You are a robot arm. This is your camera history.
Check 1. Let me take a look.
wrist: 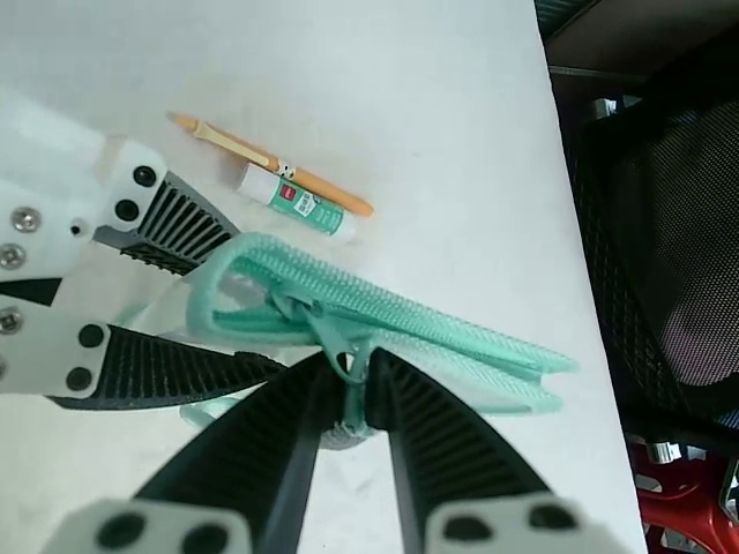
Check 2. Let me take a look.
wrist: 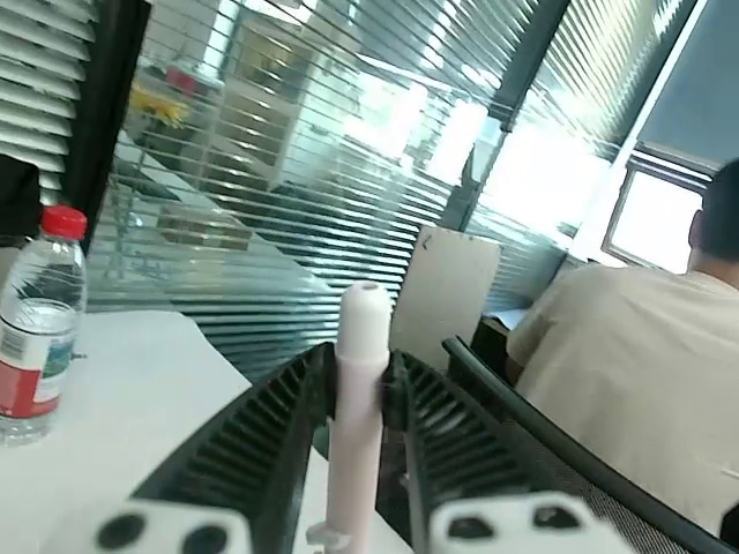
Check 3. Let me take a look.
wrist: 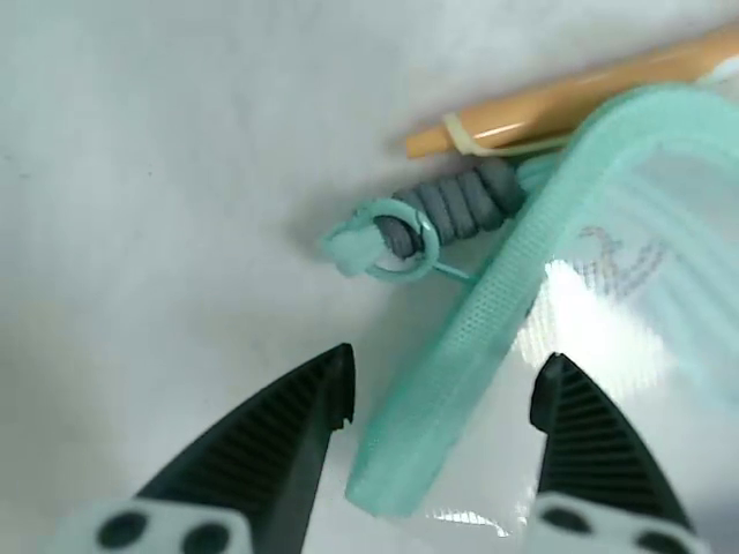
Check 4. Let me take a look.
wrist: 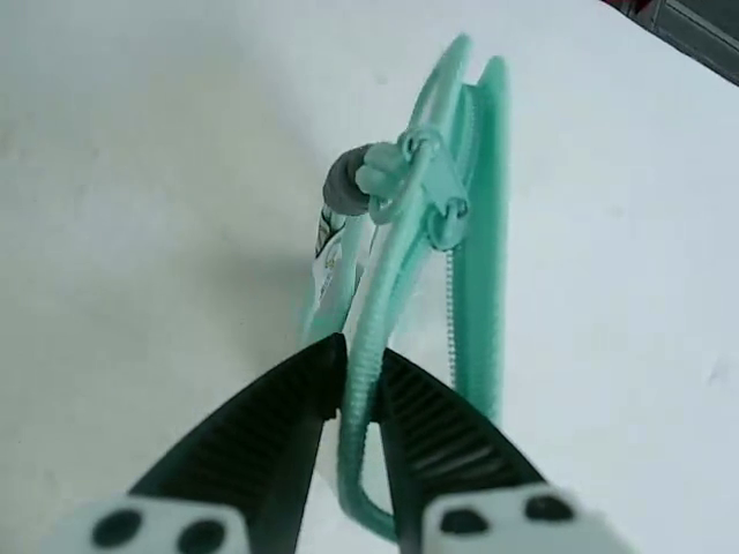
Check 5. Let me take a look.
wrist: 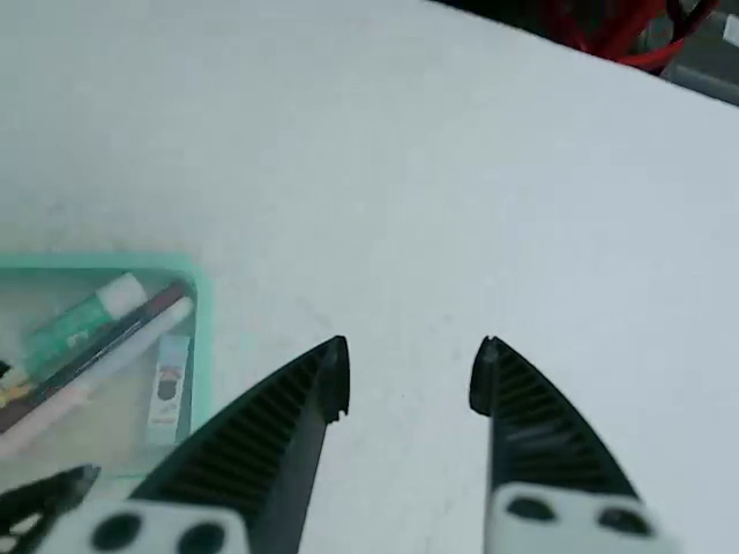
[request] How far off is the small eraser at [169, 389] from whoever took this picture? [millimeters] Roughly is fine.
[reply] Around 311 mm
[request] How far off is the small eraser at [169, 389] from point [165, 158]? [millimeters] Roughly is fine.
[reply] Around 150 mm
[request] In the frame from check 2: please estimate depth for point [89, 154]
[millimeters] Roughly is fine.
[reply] Around 610 mm
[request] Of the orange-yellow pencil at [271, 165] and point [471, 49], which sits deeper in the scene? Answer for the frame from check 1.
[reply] Point [471, 49]
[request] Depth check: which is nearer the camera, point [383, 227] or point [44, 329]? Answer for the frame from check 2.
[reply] Point [44, 329]
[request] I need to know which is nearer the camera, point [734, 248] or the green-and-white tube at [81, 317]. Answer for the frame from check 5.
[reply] The green-and-white tube at [81, 317]
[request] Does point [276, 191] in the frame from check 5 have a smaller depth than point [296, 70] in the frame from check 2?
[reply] Yes
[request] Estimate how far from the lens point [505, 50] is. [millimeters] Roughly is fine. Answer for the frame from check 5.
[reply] Around 413 mm
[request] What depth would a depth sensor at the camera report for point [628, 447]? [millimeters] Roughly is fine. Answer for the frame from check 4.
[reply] Around 382 mm
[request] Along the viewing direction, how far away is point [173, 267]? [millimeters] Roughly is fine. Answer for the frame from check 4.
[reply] Around 304 mm
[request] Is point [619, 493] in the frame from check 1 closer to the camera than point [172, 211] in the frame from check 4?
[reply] No
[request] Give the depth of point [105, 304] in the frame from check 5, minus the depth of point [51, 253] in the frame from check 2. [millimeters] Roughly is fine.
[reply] -70 mm
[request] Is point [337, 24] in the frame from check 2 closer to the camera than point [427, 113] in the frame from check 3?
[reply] No
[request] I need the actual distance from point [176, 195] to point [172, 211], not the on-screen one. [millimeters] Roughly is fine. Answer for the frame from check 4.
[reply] Around 10 mm
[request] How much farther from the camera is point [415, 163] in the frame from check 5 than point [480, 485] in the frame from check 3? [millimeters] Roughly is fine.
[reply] 196 mm
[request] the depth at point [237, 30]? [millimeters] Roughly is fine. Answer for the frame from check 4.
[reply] Around 324 mm
